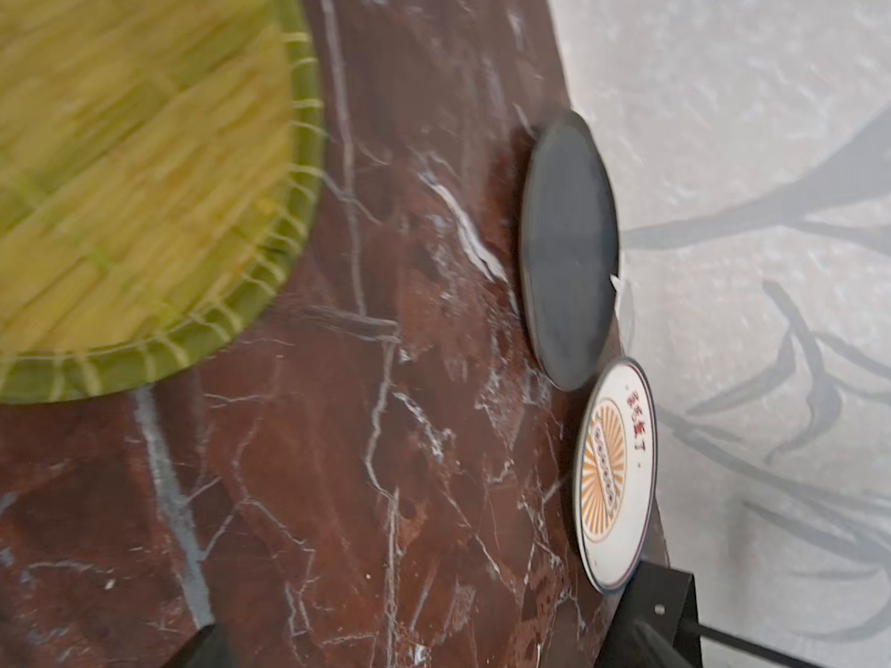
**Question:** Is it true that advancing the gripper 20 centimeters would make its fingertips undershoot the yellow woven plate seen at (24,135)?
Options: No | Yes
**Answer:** No

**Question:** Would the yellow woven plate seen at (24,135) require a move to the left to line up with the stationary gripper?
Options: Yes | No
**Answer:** No

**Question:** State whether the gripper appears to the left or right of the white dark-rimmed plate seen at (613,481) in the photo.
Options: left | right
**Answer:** left

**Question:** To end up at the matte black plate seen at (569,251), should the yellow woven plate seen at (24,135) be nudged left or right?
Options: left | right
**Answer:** right

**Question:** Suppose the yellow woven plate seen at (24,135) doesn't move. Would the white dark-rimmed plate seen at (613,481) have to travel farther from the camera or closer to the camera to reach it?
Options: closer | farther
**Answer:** closer

